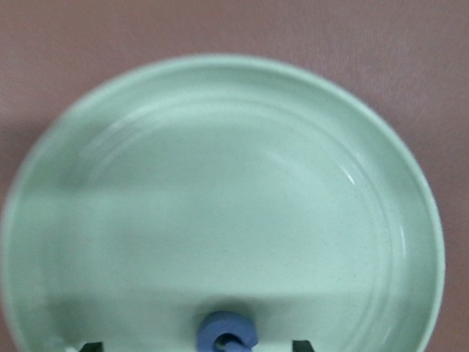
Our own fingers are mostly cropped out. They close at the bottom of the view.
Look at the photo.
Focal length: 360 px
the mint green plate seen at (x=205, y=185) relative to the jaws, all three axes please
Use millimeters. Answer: 4 mm to the right, 75 mm up, 14 mm forward
